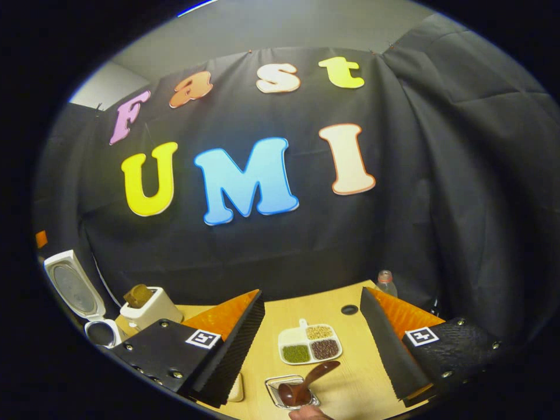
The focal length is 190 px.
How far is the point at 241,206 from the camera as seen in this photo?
60.1 cm

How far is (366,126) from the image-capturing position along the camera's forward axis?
58.4 centimetres

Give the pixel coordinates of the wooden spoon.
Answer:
(310, 379)

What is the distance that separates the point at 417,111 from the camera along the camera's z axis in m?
0.518

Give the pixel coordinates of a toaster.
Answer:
[146,310]

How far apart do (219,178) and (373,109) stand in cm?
65.9

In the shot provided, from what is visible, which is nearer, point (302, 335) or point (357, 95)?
point (302, 335)

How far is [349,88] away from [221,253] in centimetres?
88.7

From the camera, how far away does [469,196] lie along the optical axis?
37.4cm

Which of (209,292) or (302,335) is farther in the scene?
(209,292)

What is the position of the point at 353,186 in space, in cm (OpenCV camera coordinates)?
(24.3, -8.9, 58.6)

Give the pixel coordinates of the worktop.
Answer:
(356,373)

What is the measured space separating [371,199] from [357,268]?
0.286 m

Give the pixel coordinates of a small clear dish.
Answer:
[274, 384]

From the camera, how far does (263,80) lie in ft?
1.993

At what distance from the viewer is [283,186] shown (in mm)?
597

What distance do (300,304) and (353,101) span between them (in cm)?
89.0

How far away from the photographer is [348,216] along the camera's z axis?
0.592 m

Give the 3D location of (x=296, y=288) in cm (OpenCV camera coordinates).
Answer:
(4.8, 31.2, 60.3)

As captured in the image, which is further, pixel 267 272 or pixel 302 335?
pixel 267 272

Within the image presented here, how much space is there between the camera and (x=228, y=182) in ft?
1.973
